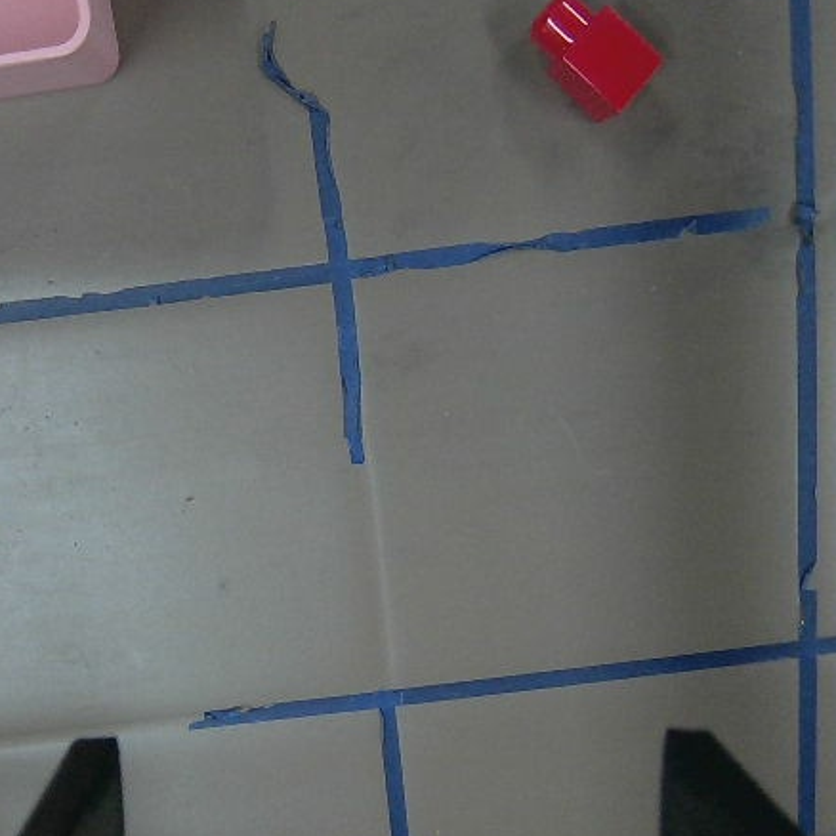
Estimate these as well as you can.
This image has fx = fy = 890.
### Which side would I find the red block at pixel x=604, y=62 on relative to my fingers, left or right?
right

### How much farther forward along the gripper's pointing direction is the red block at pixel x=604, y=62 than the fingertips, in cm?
27.0 cm

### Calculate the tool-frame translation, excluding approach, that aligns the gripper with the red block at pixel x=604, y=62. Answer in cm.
right by 11.7 cm, up by 19.9 cm

